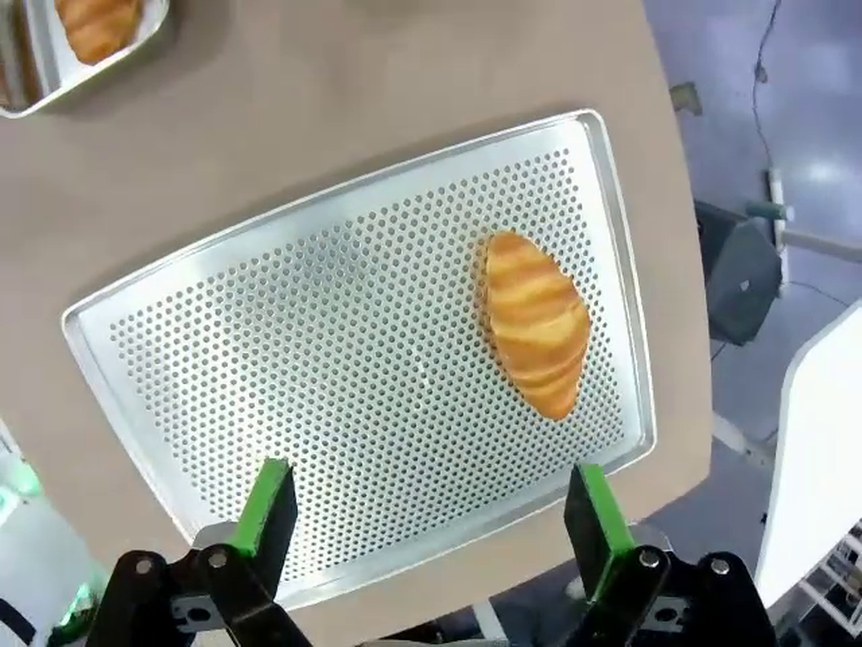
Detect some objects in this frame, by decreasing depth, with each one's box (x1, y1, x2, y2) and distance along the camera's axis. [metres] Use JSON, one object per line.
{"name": "perforated metal tray", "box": [63, 111, 656, 607], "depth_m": 0.324}
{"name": "golden brown croissant", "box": [486, 232, 590, 421], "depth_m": 0.307}

